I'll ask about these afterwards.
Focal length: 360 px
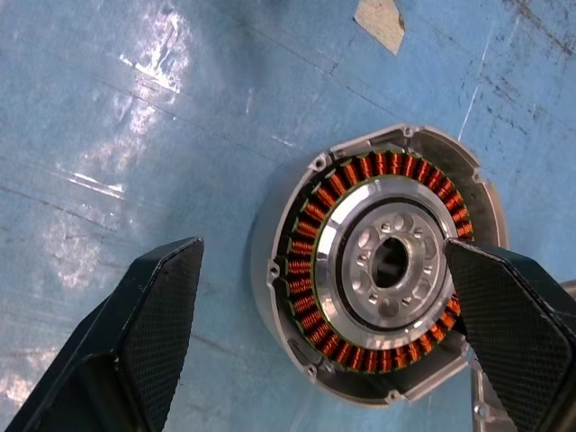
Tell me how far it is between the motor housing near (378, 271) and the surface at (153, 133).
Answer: 9.1 centimetres.
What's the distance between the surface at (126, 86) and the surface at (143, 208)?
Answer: 4.0 centimetres.
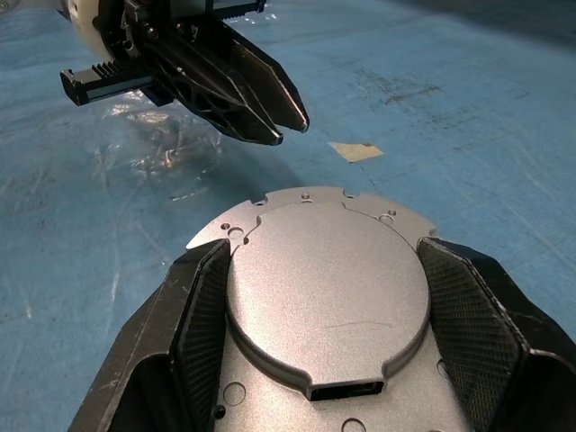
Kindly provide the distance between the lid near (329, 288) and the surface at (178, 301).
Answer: 3.8 centimetres.
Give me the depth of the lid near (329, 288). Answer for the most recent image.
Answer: 8.9 centimetres.
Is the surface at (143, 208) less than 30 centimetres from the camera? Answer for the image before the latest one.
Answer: Yes.
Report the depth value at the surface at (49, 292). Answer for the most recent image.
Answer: 15.0 centimetres.
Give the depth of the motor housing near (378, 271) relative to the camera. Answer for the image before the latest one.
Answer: 12.5 centimetres.
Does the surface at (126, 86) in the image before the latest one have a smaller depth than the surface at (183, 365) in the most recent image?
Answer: No.
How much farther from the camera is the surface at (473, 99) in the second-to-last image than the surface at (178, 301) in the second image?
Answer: 10.0 centimetres.
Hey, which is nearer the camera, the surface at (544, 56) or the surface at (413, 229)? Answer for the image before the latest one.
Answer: The surface at (413, 229).
